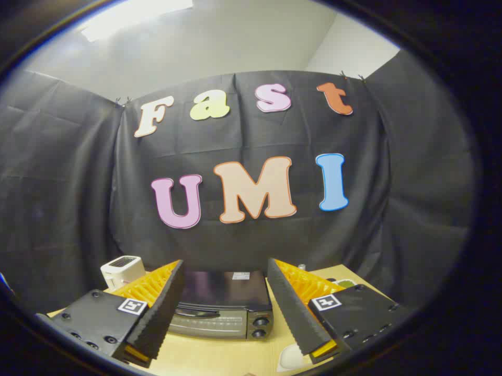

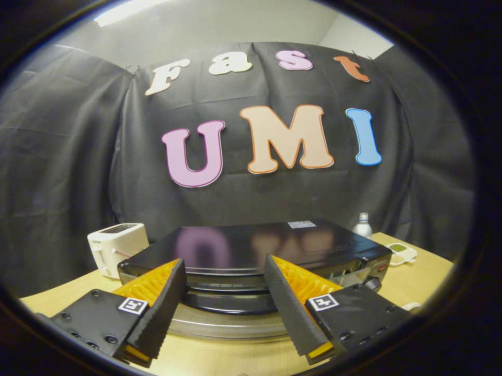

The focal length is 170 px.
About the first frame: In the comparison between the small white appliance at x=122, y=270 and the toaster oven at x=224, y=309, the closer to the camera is the toaster oven.
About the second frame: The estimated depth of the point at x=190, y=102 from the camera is 66.4 cm.
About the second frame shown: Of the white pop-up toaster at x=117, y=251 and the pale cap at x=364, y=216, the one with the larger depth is the pale cap.
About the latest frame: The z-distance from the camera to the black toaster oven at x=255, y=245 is 23.0 cm.
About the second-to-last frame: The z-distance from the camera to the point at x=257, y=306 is 27.9 cm.
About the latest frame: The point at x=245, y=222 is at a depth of 64.6 cm.
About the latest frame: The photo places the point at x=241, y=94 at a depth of 64.1 cm.
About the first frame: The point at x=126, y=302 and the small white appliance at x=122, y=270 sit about 65.2 cm from each other.
